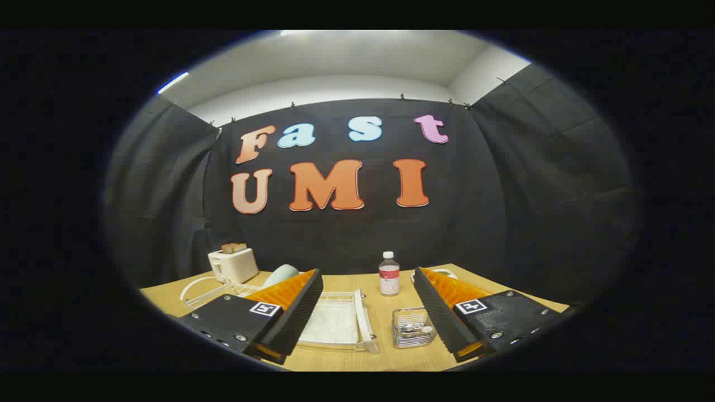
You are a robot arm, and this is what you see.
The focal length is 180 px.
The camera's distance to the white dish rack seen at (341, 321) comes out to 14.1 in.
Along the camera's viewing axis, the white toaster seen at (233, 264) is 20.9 in out.
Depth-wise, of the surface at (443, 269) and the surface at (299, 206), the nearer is the surface at (443, 269).
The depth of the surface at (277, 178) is 32.0 in.
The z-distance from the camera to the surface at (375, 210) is 31.2 in.
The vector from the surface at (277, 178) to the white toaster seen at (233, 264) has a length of 19.7 in.
